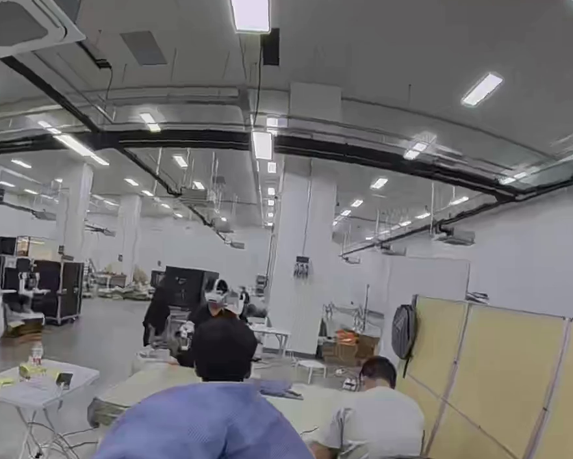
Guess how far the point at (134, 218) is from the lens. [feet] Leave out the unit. 24
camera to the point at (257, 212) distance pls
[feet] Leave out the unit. 25
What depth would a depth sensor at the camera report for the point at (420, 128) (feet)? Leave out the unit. 24
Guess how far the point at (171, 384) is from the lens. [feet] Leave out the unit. 8
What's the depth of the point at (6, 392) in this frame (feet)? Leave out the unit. 4
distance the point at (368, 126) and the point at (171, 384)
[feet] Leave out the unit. 20
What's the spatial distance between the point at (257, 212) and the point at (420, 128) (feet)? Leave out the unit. 12
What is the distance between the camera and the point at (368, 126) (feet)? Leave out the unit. 23
